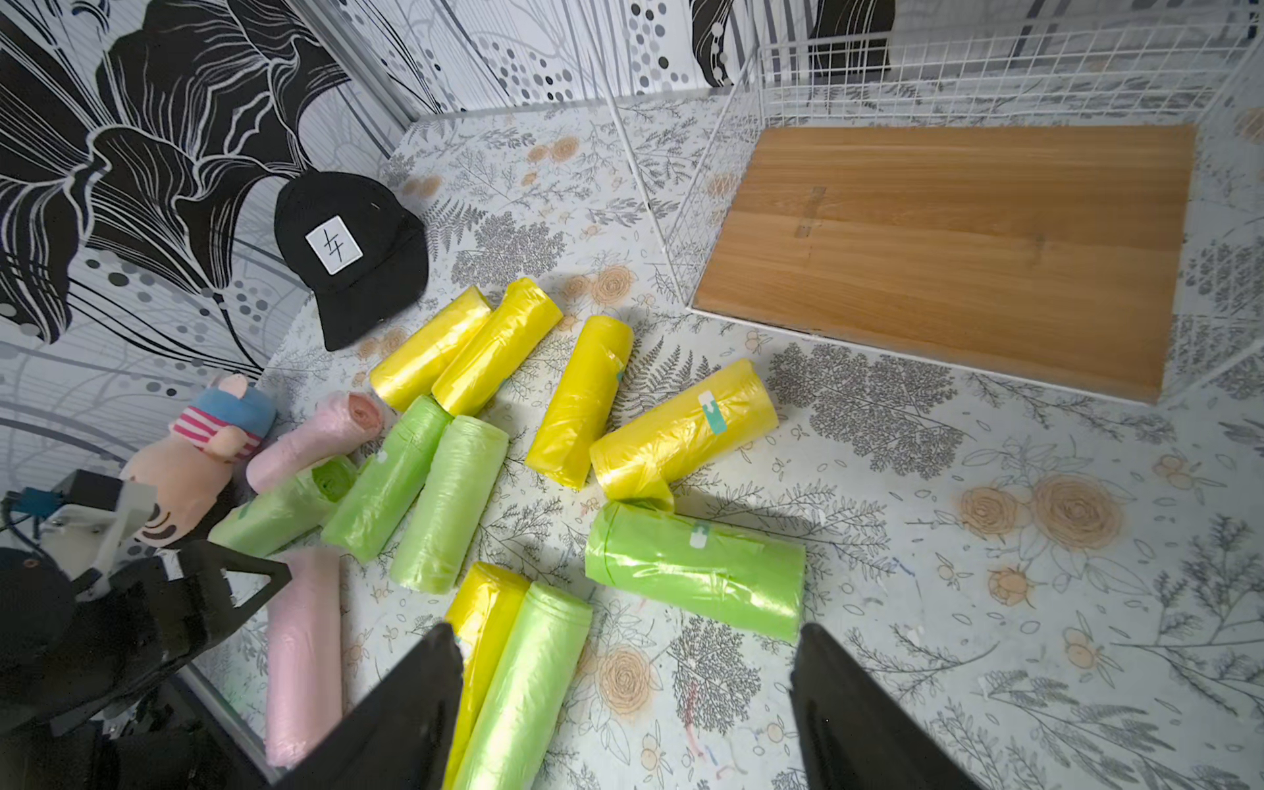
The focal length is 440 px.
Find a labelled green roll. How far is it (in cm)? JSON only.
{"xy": [370, 511], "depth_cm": 38.6}
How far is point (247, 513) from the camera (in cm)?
43.1
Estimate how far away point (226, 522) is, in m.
0.437
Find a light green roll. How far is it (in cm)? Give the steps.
Pixel: (520, 711)
Endpoints: (491, 684), (560, 709)
Size in the image = sqrt((560 - 491)**2 + (709 - 684)**2) = 73 px
True size ~ 4.7 cm
Depth = focal length * true size / size in the image = 440 * 4.7 / 73 = 28.3 cm
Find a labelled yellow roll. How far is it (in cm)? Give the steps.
Pixel: (573, 426)
Endpoints: (551, 478), (620, 321)
Size in the image = sqrt((620 - 551)**2 + (478 - 321)**2) = 171 px
True size ~ 13.1 cm
Depth = focal length * true size / size in the image = 440 * 13.1 / 171 = 33.7 cm
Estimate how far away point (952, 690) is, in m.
0.243
